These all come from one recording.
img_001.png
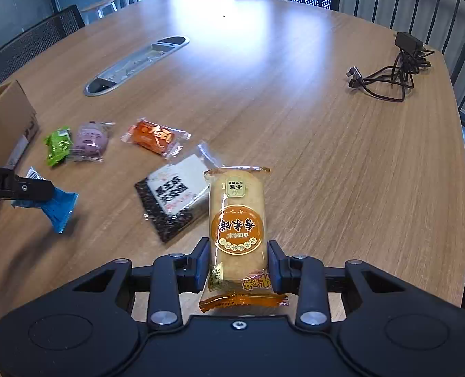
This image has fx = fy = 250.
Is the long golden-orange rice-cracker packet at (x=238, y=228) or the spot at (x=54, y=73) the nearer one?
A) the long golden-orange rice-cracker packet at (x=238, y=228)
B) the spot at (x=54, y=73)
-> A)
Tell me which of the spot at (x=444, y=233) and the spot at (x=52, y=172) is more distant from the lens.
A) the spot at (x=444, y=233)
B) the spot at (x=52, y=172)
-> B)
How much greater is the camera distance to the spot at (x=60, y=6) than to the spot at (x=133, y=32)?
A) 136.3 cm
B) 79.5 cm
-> B)
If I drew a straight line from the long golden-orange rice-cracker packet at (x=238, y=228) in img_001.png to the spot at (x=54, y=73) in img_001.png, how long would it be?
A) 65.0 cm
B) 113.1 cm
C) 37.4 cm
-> A)
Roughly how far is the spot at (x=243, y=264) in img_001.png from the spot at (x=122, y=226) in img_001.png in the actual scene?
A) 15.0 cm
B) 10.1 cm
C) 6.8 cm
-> A)
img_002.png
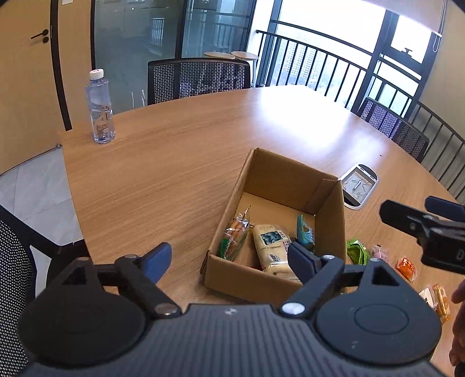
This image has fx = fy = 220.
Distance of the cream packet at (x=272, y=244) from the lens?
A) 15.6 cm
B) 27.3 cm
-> B)
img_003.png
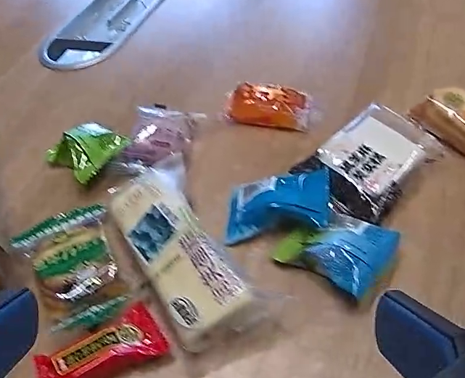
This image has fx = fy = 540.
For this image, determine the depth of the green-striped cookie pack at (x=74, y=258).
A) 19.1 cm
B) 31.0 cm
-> B)
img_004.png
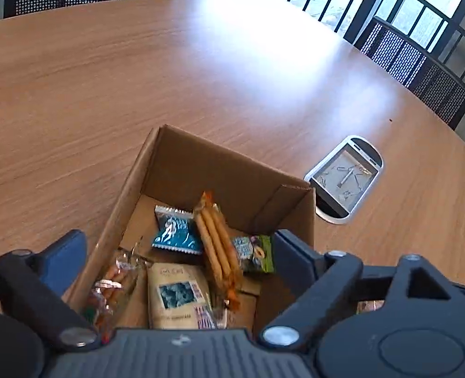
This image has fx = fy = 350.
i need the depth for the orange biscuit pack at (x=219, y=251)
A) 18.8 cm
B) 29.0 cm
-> B)
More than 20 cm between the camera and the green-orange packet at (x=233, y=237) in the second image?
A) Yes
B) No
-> A)
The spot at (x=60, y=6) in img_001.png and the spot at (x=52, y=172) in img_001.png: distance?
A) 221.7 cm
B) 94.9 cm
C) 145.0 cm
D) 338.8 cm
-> A)
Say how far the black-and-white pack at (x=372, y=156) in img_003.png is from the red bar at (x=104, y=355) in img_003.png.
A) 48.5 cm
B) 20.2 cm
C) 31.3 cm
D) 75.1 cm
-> B)
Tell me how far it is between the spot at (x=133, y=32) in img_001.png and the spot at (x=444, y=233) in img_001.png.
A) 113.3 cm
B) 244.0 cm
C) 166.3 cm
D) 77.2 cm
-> D)
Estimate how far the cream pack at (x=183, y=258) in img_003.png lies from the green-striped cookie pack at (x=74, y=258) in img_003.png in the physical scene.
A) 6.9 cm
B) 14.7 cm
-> A)
